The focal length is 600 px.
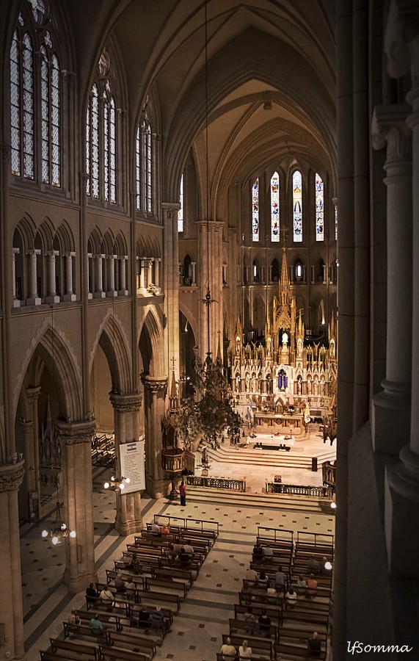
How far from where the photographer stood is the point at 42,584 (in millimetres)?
18266

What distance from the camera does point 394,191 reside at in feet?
16.4

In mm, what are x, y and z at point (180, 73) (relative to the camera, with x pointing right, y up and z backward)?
(-1217, 10905, -25625)

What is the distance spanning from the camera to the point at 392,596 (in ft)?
10.6

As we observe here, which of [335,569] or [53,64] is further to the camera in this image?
[53,64]

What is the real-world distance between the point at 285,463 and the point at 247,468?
1.87 m

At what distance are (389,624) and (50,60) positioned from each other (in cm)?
1787

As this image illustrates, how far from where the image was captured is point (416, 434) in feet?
12.0

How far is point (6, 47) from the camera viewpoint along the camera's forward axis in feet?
46.4

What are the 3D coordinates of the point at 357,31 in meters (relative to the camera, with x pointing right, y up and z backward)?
(1.67, 3.36, -6.77)

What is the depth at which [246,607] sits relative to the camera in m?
15.5

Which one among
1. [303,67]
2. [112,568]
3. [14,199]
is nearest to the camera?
[14,199]

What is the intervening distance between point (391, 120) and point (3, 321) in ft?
39.2

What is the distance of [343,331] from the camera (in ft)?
23.8

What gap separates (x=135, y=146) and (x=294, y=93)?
7383mm

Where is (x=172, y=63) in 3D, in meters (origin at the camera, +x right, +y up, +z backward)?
(-1.56, 11.13, -25.16)

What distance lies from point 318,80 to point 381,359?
2148 centimetres

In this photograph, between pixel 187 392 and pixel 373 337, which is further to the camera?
pixel 187 392

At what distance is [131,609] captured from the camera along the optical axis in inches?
625

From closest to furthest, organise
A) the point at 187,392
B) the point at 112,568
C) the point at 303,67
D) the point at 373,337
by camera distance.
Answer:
the point at 373,337 → the point at 112,568 → the point at 303,67 → the point at 187,392

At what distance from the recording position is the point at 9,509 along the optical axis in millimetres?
14500

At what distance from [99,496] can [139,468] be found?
16.8ft

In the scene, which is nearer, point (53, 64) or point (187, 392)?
point (53, 64)
